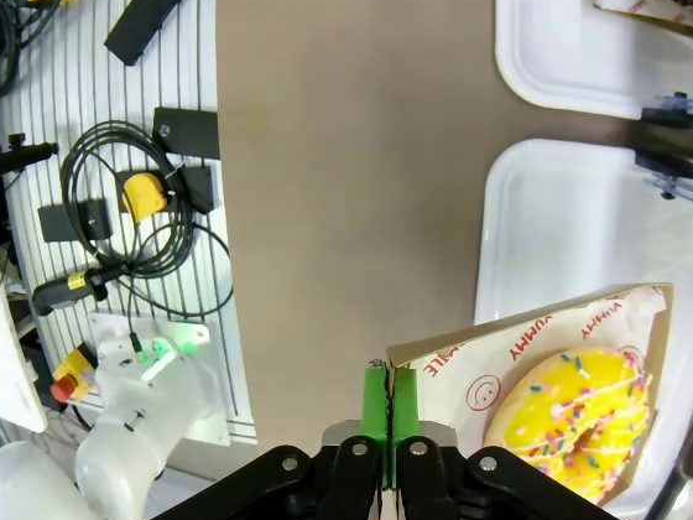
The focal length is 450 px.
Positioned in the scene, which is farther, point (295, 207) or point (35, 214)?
point (35, 214)

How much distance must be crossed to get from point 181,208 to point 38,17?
39.3 centimetres

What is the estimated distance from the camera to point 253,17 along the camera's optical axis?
353 millimetres

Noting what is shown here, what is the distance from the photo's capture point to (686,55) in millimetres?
280

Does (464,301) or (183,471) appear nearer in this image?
(464,301)

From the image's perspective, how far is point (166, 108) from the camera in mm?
527

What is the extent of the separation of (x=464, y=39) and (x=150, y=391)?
0.580 meters

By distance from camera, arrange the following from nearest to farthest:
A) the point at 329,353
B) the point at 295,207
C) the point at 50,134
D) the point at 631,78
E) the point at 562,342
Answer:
the point at 562,342, the point at 631,78, the point at 295,207, the point at 329,353, the point at 50,134

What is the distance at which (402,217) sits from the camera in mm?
393

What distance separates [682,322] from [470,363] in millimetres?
374

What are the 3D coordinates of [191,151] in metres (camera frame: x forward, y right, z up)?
(0.541, -0.199, 0.138)

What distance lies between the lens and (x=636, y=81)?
0.982 feet

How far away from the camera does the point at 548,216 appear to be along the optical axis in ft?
1.182

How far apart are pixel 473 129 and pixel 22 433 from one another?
2905mm

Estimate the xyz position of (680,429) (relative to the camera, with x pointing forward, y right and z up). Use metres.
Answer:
(0.408, 0.402, -0.204)

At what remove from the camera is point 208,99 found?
1.737 ft

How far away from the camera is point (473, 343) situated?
0.147m

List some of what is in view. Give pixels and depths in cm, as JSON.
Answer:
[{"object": "donut", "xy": [569, 422], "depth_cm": 14.9}]
